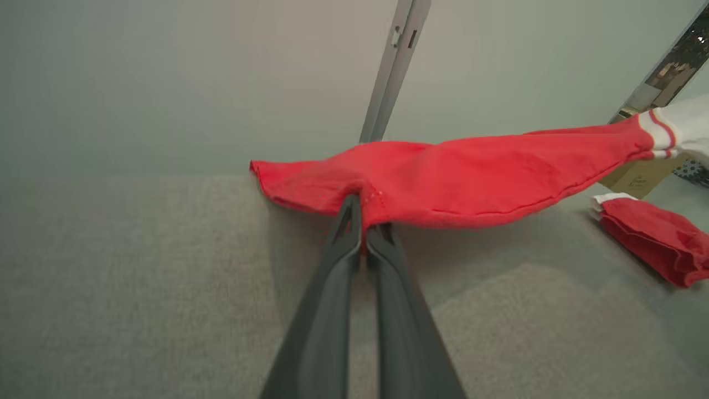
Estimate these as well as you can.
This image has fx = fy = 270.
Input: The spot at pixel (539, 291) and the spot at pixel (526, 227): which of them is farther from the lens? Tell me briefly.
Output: My answer is the spot at pixel (526, 227).
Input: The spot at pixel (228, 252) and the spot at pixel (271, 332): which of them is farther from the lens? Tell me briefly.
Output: My answer is the spot at pixel (228, 252).
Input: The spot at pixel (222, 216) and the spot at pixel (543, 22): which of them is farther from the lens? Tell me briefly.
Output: My answer is the spot at pixel (543, 22).
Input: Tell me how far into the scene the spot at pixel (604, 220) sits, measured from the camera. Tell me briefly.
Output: Around 36.3 cm.
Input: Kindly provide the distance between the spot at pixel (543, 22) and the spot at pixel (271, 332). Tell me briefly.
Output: Looks like 74.6 cm.
